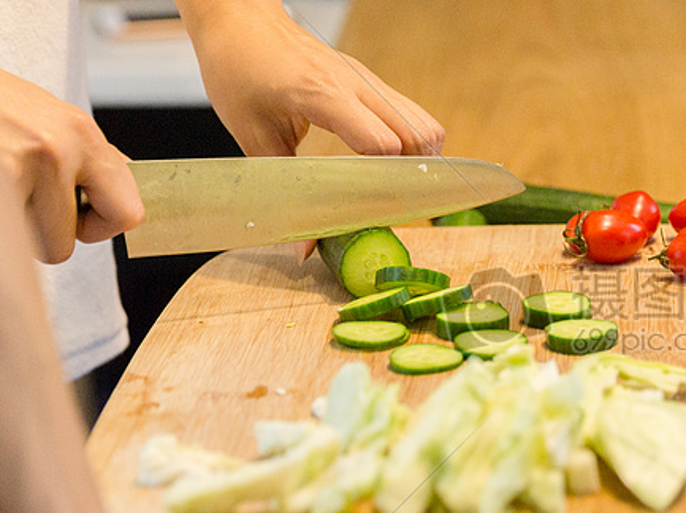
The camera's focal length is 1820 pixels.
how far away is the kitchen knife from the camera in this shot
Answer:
Around 783 mm
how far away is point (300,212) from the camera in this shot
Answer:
Around 786 mm
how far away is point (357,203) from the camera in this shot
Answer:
Around 786 mm
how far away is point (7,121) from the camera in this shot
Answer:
Around 653 mm
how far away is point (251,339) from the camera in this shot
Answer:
Around 744 mm
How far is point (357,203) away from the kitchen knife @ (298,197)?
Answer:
Around 25 mm
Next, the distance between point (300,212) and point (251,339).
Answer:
Around 70 mm
